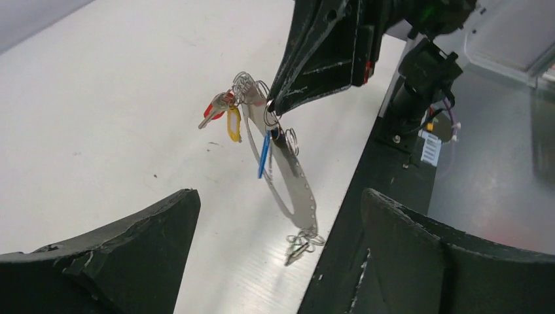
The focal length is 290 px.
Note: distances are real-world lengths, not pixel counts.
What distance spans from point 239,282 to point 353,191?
21.9 cm

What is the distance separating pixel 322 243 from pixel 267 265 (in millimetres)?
85

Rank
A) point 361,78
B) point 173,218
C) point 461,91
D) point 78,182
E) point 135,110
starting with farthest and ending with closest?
point 461,91 → point 135,110 → point 78,182 → point 361,78 → point 173,218

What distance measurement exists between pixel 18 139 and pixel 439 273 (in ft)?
1.965

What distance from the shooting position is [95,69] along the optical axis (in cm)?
53.9

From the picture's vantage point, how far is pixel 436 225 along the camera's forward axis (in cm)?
9.4

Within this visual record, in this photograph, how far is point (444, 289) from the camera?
7.3 cm

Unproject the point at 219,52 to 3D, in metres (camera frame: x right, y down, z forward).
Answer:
(-0.129, -0.224, 0.593)

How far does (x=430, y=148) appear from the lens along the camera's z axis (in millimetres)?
521

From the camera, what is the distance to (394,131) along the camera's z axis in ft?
1.724

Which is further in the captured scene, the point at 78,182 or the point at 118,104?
the point at 118,104

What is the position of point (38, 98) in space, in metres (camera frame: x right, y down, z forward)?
(-0.426, -0.107, 0.492)

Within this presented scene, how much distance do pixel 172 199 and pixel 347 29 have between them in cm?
18.4

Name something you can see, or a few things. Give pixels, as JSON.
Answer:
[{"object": "blue tag", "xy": [264, 154]}, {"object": "yellow tag", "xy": [233, 124]}, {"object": "red tag", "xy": [209, 108]}, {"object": "keyring", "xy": [296, 180]}]

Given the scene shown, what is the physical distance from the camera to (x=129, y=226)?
9.1 centimetres

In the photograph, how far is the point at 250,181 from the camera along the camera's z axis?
17.73 inches

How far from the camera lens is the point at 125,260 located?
8.2 cm

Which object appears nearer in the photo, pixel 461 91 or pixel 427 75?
pixel 427 75
